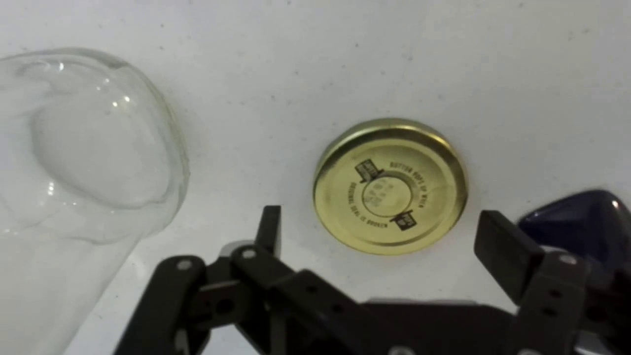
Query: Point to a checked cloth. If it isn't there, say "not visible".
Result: not visible
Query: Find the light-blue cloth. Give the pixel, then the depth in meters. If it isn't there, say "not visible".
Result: not visible
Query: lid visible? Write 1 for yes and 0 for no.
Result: 1
